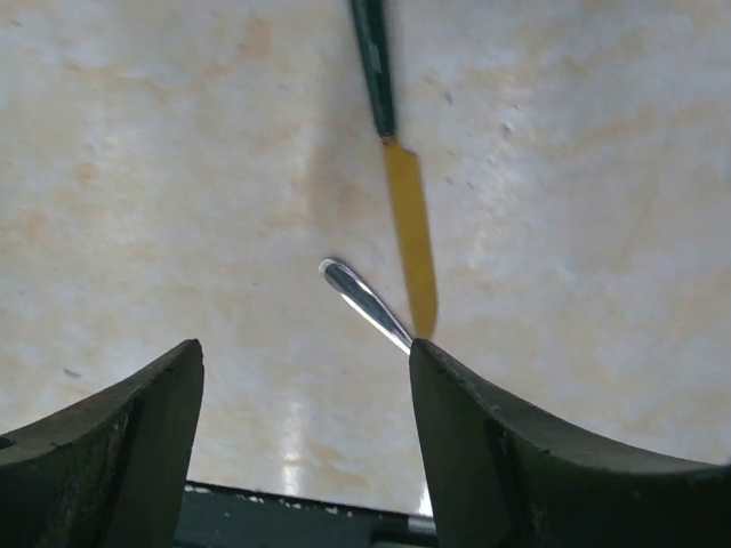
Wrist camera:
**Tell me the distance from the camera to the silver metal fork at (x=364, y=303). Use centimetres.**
26.6 cm

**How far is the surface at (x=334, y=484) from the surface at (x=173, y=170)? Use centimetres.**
22.0 cm

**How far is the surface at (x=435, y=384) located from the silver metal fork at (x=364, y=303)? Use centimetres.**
15.0 cm

